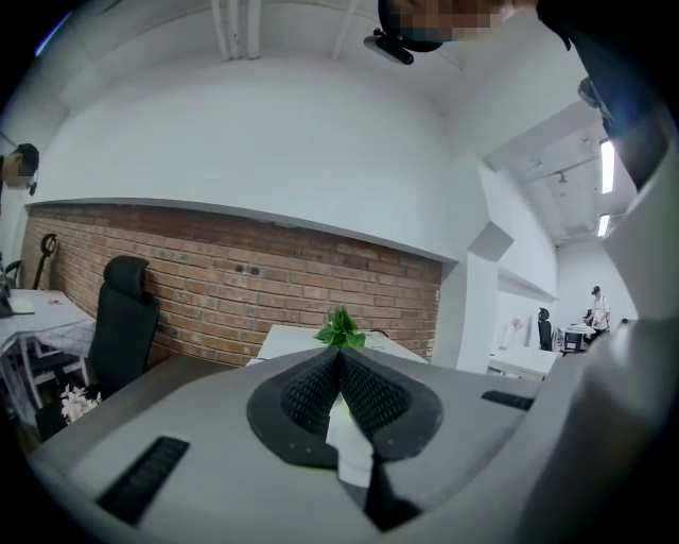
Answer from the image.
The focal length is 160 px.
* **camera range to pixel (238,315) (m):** 0.62
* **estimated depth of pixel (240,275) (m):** 0.64
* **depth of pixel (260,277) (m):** 0.66
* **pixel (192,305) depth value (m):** 0.56
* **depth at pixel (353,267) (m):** 0.79
